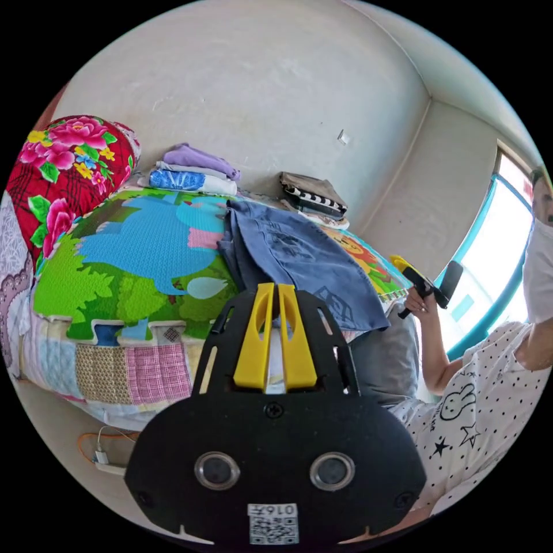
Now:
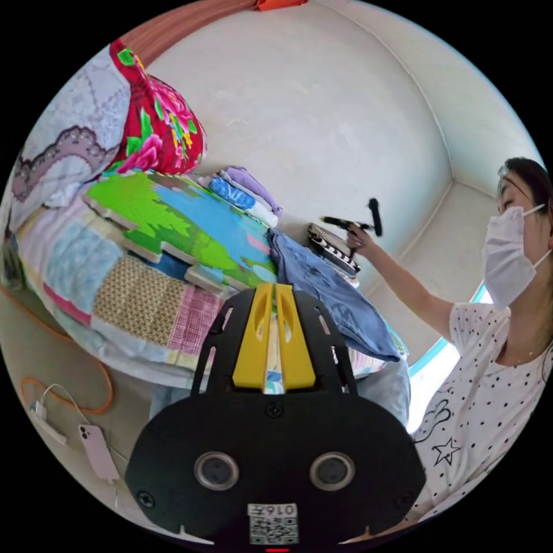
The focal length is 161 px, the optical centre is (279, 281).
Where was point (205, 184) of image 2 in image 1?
[146, 183]
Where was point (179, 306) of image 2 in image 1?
[126, 370]
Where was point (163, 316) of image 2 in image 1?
[119, 385]
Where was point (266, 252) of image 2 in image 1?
[214, 246]
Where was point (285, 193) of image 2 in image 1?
[241, 151]
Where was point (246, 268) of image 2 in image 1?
[177, 294]
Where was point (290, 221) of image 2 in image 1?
[256, 176]
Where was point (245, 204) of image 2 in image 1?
[193, 184]
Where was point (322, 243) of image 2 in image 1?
[296, 192]
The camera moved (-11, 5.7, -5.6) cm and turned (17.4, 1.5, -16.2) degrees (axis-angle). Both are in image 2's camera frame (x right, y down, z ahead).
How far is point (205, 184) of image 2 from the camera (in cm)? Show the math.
In image 1: (146, 183)
Lens distortion: too large to triangulate
Estimated depth ≈ 61.4 cm
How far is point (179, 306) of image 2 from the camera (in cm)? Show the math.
In image 1: (126, 370)
Lens distortion: too large to triangulate
Estimated depth ≈ 14.3 cm
